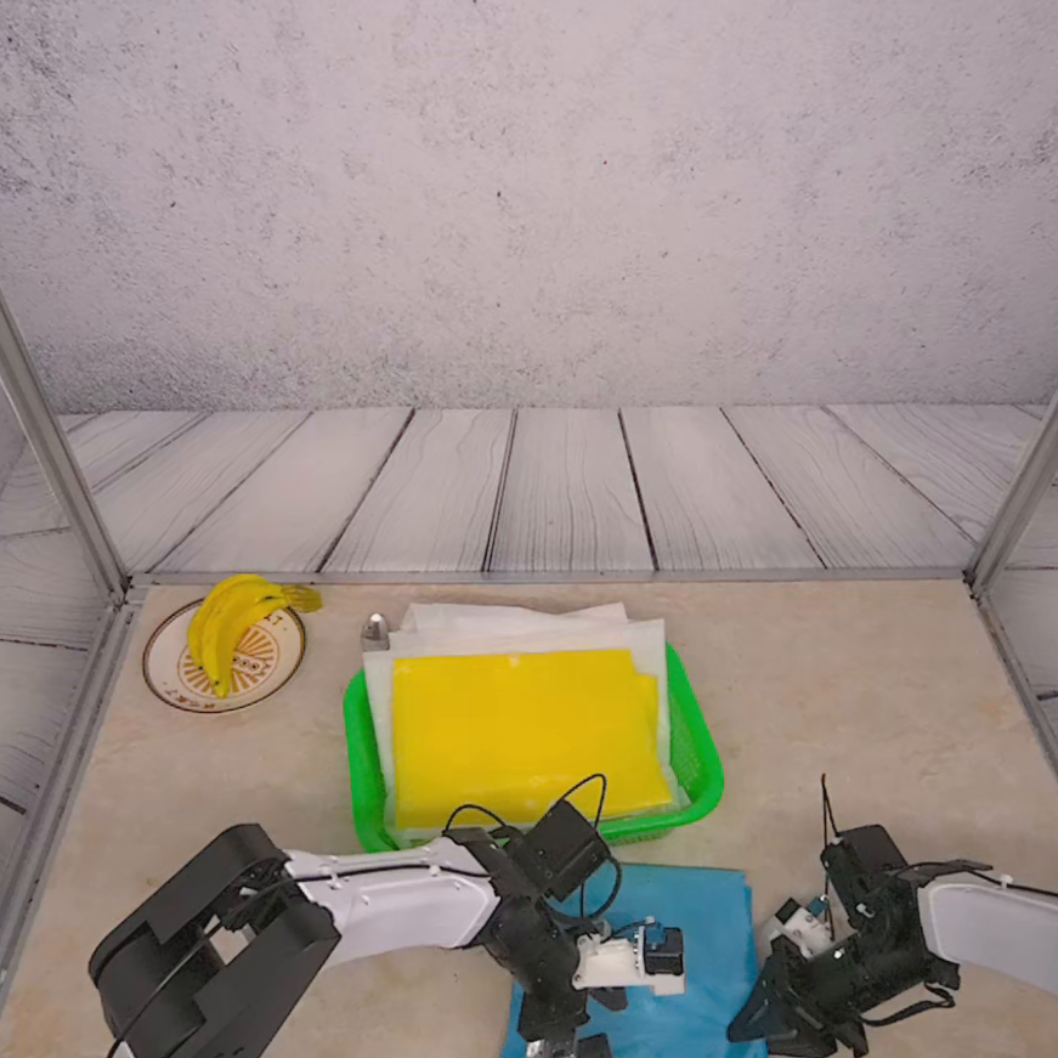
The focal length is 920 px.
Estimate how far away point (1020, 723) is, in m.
1.086
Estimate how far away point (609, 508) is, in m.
1.194
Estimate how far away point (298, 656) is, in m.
1.125
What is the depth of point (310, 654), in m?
1.144
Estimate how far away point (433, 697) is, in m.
0.989
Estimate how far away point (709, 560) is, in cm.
126.3
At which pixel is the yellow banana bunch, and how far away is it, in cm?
(230, 604), 112.4 cm
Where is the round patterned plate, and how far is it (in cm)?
(269, 656), 114.6 cm
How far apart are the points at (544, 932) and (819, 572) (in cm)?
73.1
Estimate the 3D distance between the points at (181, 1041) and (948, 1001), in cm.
58.2
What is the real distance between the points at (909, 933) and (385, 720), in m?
0.532
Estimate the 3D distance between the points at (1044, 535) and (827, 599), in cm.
26.8
